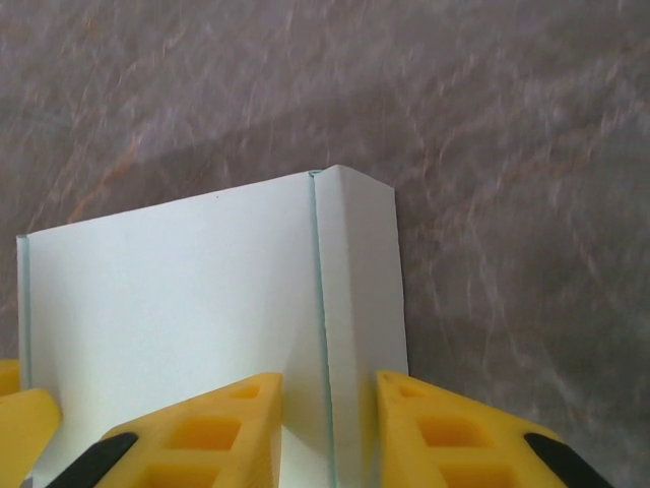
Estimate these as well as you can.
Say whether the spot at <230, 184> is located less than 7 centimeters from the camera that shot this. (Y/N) N
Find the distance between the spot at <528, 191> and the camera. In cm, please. 10.5 centimeters
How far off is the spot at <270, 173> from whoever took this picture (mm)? 150 millimeters
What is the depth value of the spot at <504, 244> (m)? 0.108 meters
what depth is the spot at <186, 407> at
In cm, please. 7.3 centimeters
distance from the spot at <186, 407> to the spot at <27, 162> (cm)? 25.8 centimeters
